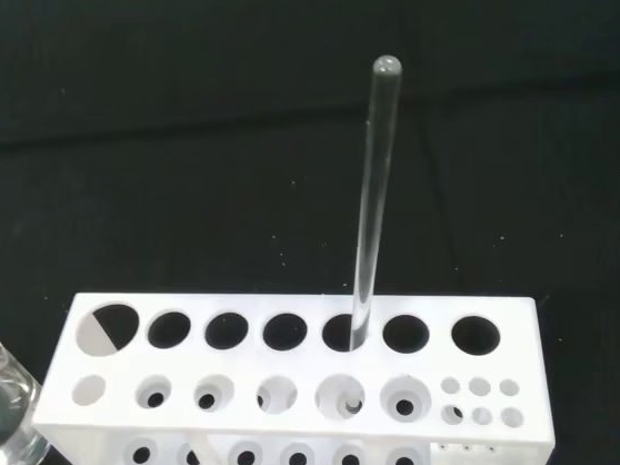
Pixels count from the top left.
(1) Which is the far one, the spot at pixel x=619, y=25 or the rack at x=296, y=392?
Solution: The spot at pixel x=619, y=25.
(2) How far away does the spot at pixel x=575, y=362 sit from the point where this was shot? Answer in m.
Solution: 0.396 metres.
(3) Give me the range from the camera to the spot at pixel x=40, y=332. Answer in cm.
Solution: 44.7 centimetres.
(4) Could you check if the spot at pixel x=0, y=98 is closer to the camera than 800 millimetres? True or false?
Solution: True.
